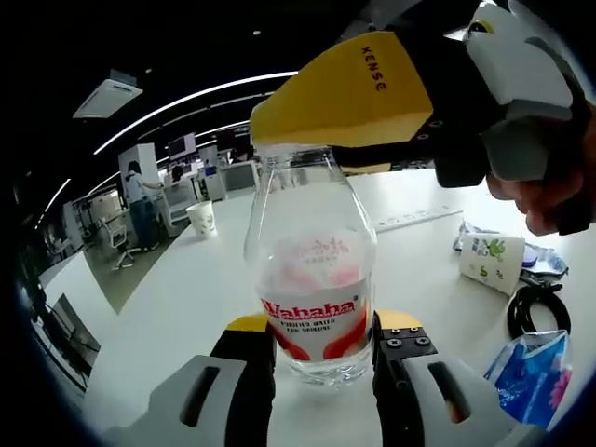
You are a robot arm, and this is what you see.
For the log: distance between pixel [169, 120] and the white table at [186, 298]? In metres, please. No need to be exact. Somewhere around 5.35 m.
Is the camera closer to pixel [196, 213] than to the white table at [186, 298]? no
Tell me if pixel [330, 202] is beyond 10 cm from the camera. no
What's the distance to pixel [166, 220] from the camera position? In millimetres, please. I'd estimate 2159 mm.
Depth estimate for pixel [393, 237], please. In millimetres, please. Approximately 318 mm.
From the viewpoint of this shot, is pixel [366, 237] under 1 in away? no
